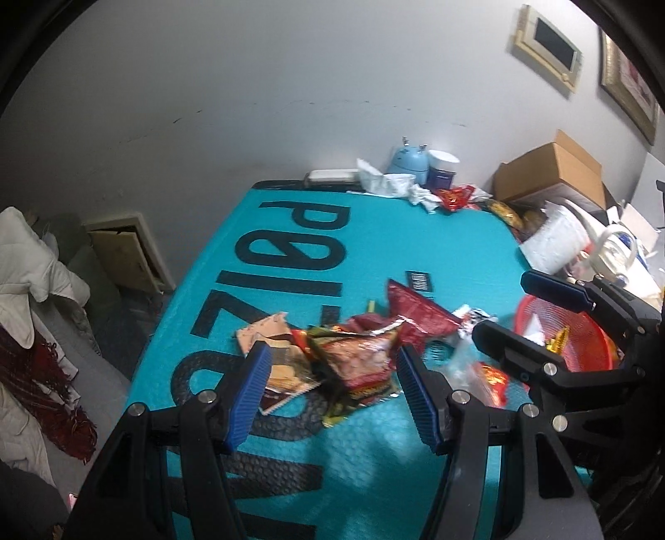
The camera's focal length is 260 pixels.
Q1. how much behind pixel <235, 388> is pixel <412, 191>
I need it in mm.
A1. 394 millimetres.

Q2. State how much farther from the camera pixel <194, 89> is than pixel <156, 368>. I need it in mm.
A2. 181 millimetres.

Q3. I want to know how far pixel <398, 271> is from pixel <286, 187>. I need it in mm.
A3. 330 millimetres.

Q4. How far off is pixel <185, 305> from whoever took this picture in mm?
A4. 292 millimetres.

Q5. Given pixel <286, 187> and pixel <398, 271>, return the one farther from the camera.
A5. Pixel <286, 187>.

